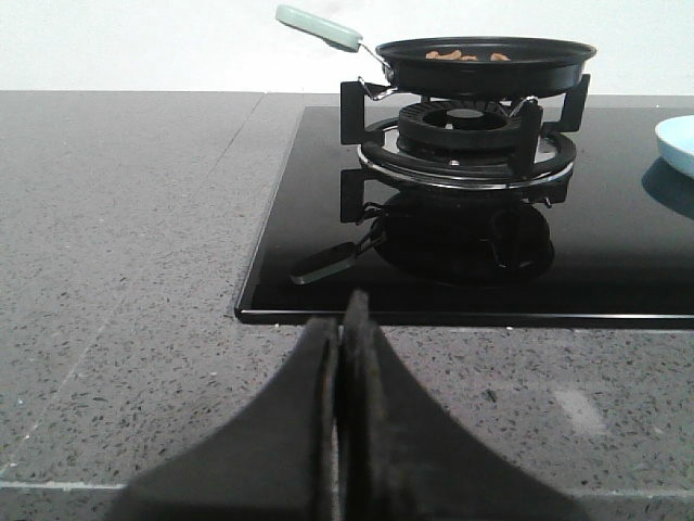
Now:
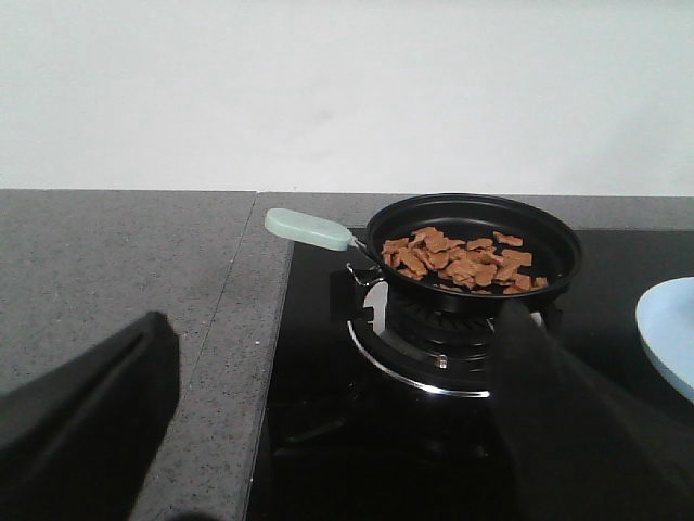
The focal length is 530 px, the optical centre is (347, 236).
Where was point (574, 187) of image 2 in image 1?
hidden
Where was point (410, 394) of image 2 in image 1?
[422, 189]
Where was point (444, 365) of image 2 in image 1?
[456, 164]
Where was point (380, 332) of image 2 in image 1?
[390, 150]
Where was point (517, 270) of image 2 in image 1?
hidden
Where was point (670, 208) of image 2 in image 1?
[678, 100]
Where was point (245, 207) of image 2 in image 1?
[253, 100]
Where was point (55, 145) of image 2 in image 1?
[65, 42]
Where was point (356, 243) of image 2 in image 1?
[366, 48]
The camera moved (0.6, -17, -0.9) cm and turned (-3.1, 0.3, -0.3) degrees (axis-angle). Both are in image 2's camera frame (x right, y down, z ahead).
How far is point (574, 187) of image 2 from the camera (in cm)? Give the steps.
Same point in image 1: hidden, so can't triangulate
Estimated depth ≈ 70.4 cm
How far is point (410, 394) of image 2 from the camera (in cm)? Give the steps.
Same point in image 1: (422, 189)
Lens distortion: small
With the camera's turn undone = (422, 189) rotated by (3.1, -0.3, 0.3) degrees = (420, 160)
Disparity in y = 160 − 394 = -234 px
Pixels from centre = 160 − 236 = -76 px
Depth = (focal length × move down − pixels from centre × move ahead) / disparity = (530 × (-17) − (-76) × (-0.9)) / (-234) = (-9010 − 68.4) / (-234) = -9078.4 / (-234) = 38.8 cm
